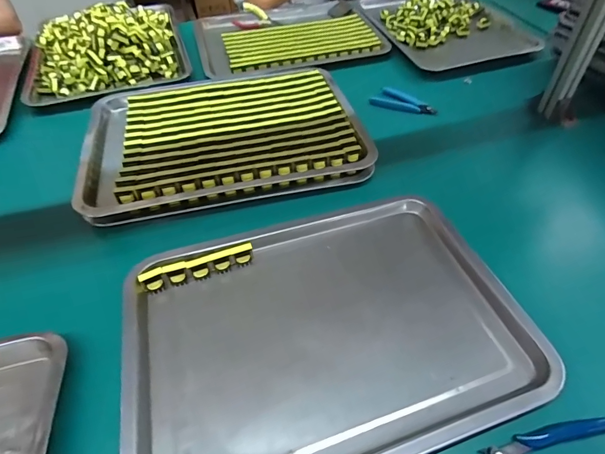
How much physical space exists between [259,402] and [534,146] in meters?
0.659

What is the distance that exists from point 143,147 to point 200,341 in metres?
0.297

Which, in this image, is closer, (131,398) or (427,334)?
(131,398)

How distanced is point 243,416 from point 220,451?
0.031 metres

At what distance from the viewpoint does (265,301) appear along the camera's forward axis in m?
0.420

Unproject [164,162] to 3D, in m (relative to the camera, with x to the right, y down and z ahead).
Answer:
(-0.183, -0.086, 0.522)

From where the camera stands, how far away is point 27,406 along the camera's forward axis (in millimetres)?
356

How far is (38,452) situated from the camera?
0.309m

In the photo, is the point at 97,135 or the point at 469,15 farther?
the point at 469,15

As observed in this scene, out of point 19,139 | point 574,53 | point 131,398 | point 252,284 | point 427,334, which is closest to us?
point 131,398

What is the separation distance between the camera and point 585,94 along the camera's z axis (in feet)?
2.146

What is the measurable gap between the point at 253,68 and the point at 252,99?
0.585 ft

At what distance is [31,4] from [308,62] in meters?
2.241

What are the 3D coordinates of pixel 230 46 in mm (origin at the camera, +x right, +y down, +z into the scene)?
(-149, -377, 808)

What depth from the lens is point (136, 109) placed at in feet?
2.017

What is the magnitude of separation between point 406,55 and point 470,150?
9.33 inches

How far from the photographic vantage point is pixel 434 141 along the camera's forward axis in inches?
28.33

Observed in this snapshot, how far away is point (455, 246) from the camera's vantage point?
1.437 feet

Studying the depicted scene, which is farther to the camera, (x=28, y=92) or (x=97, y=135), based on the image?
(x=28, y=92)

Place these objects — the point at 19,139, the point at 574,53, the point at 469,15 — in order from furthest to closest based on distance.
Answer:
the point at 469,15 > the point at 19,139 > the point at 574,53

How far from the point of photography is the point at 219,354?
0.381 meters

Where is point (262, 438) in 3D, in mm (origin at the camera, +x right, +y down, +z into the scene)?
(-33, 180, 328)

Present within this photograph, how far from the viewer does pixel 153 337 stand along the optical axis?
0.396 meters
